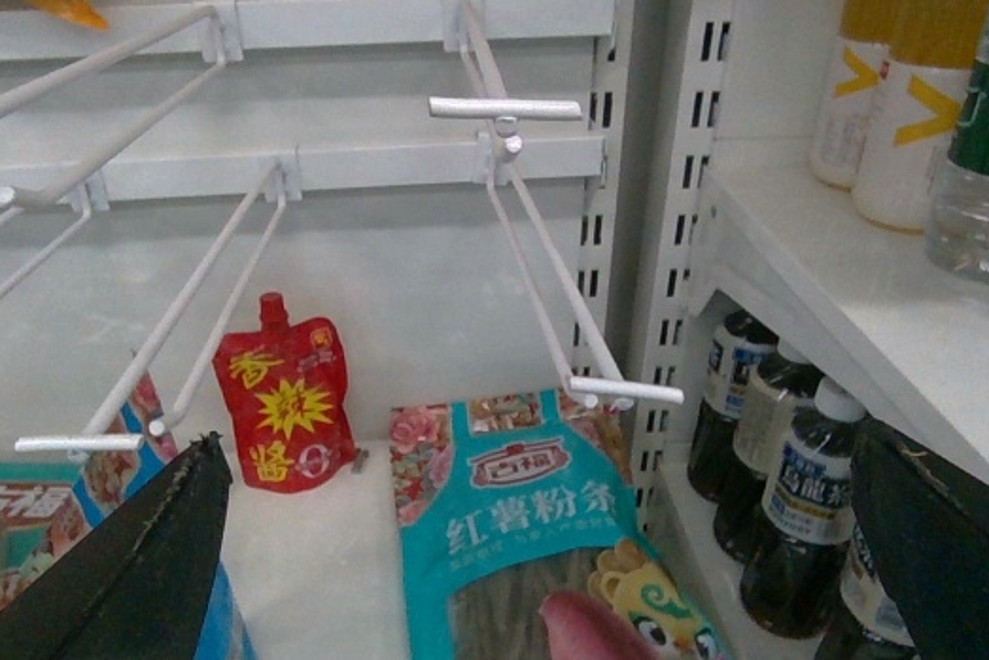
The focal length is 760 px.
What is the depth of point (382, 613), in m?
0.516
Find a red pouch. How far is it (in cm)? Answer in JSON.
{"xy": [284, 375], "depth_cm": 57.9}
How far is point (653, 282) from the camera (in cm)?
63.7
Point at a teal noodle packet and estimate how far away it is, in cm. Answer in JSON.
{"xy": [553, 626], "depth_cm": 45.2}
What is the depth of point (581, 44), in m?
0.531
